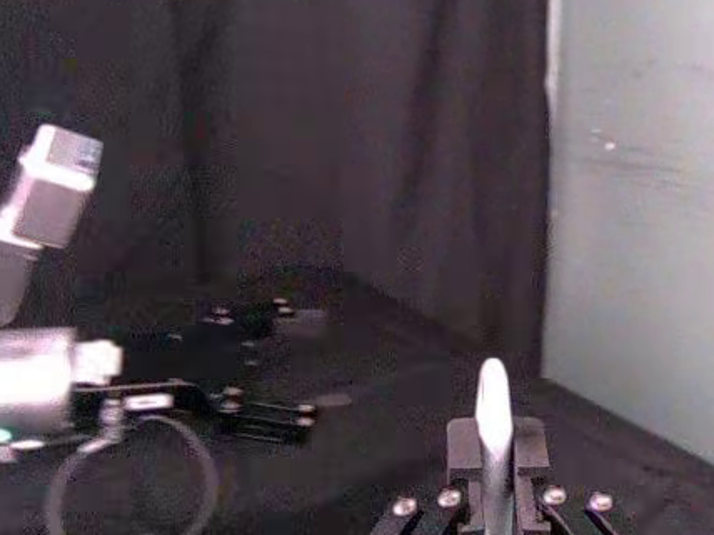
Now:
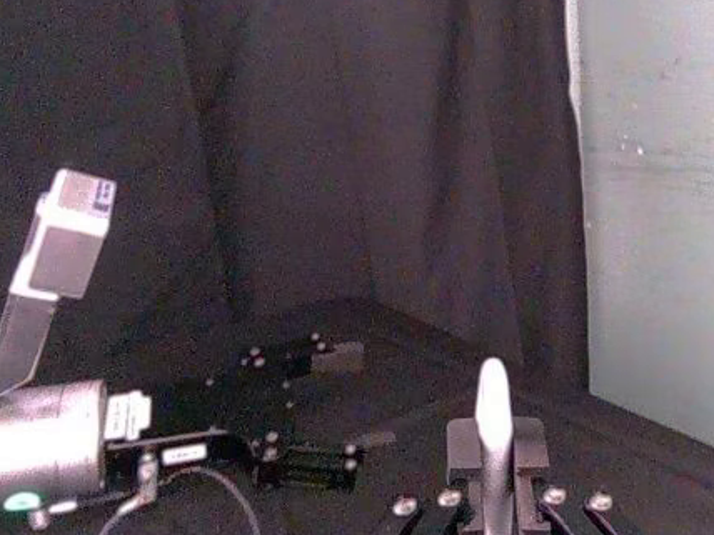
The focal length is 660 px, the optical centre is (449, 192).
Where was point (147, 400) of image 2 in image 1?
[116, 349]
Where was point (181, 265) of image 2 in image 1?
[151, 222]
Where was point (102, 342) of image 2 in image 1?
[68, 292]
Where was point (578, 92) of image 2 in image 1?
[554, 83]
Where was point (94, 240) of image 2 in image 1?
[77, 195]
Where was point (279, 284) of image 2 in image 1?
[248, 248]
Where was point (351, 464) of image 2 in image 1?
[306, 421]
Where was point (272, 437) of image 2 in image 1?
[232, 391]
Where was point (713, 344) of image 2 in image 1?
[662, 336]
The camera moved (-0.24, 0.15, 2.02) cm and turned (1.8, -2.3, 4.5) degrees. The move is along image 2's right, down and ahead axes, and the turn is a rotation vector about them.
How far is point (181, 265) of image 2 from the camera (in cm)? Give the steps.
In image 1: (151, 222)
Lens distortion: small
Corrected for the turn = (151, 222) rotated by (-1.8, 2.3, -4.5) degrees = (186, 264)
Shift in x = 186 - 181 = 5 px, too small to triangulate
Depth by eye ≈ 79.1 cm
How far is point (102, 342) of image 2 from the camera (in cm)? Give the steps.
In image 1: (68, 292)
Lens distortion: small
Corrected for the turn = (68, 292) rotated by (-1.8, 2.3, -4.5) degrees = (110, 339)
Shift in x = 110 - 102 = 8 px, too small to triangulate
Depth by eye ≈ 75.4 cm
